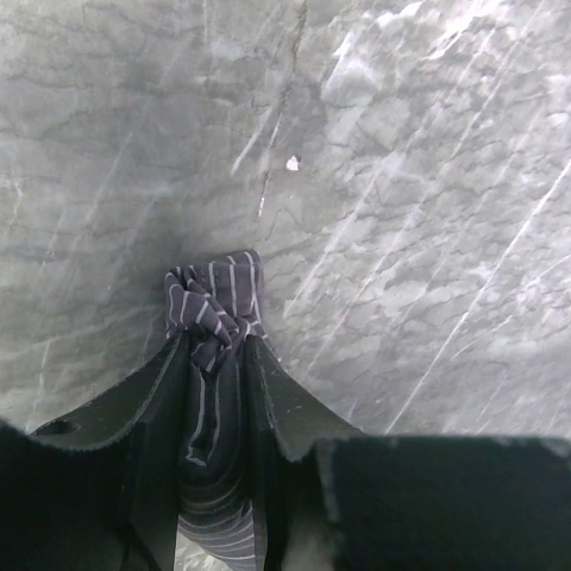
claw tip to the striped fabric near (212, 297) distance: 2 cm.
